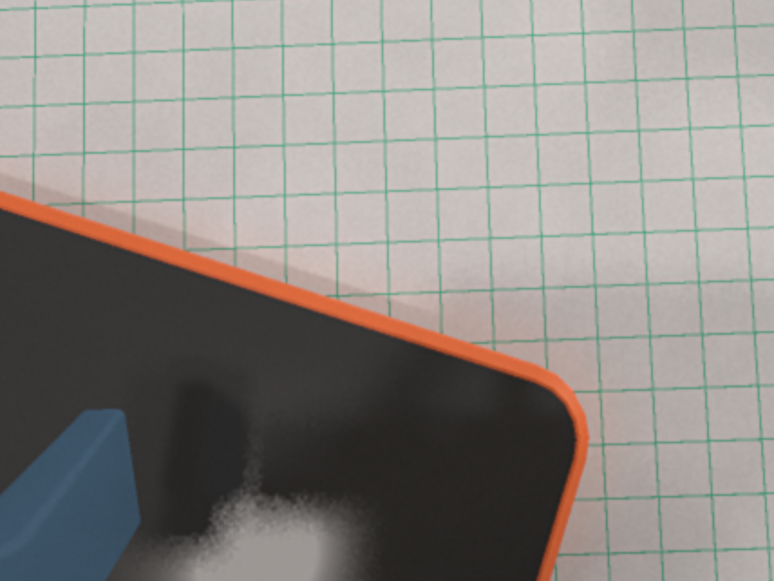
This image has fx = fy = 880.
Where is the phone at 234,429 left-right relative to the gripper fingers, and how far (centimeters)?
left 3.8 centimeters

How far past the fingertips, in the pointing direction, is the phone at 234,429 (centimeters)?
roughly 1.3 centimeters

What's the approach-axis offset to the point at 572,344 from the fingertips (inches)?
roughly 0.9 inches

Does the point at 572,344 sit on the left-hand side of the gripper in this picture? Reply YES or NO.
NO

